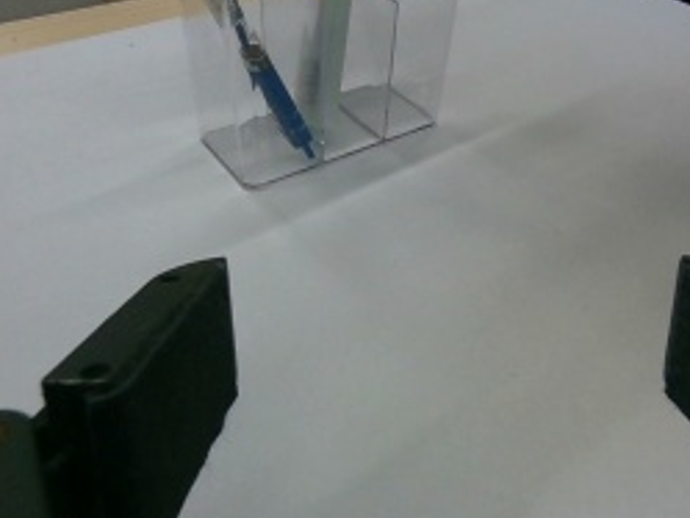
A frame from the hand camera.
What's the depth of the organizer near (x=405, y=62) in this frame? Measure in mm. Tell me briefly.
310mm from the camera.
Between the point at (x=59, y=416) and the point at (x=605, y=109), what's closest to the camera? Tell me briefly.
The point at (x=59, y=416).
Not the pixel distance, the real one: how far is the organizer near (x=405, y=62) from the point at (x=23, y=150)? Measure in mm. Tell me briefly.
It's about 202mm.
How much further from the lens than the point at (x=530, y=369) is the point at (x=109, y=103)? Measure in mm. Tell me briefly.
Something like 128mm.
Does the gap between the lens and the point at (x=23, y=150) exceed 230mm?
Yes.
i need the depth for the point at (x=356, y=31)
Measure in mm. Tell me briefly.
Looks like 279mm.
